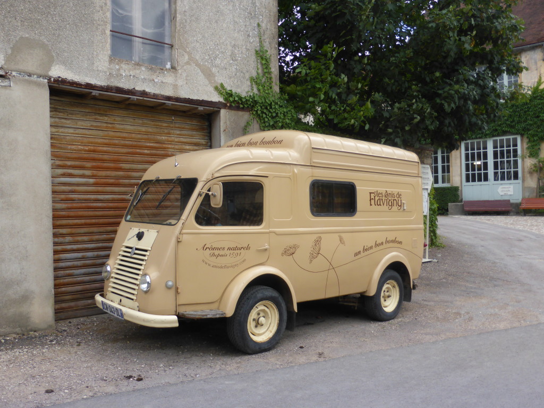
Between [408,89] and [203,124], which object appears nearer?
[203,124]

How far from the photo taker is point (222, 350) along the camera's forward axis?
6.09m

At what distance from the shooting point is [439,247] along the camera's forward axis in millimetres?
14492

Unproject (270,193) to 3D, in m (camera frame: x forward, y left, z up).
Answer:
(6.32, 0.02, 0.13)

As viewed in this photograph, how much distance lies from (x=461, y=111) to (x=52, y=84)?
28.8 ft

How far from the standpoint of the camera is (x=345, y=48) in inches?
447

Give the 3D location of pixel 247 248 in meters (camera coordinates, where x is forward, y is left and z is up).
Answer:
(6.04, 0.28, -0.53)

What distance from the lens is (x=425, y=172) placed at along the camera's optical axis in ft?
41.1

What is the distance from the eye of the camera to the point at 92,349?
6.18 meters

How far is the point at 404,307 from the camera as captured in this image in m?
8.56

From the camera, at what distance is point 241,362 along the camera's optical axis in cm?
562

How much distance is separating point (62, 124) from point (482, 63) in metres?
9.44

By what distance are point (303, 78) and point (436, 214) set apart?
6537 mm

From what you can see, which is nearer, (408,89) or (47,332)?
(47,332)

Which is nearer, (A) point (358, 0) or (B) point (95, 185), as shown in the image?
(B) point (95, 185)

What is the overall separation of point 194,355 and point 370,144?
4035 mm

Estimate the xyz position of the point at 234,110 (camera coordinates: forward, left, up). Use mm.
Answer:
(9391, 696, 1708)

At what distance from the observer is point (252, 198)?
6199mm

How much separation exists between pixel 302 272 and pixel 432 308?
9.80 ft

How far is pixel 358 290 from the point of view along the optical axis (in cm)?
738

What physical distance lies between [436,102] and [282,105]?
3776 millimetres

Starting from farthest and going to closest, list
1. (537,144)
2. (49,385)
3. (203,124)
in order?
(537,144) → (203,124) → (49,385)

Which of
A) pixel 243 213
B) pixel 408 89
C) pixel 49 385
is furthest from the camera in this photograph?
pixel 408 89
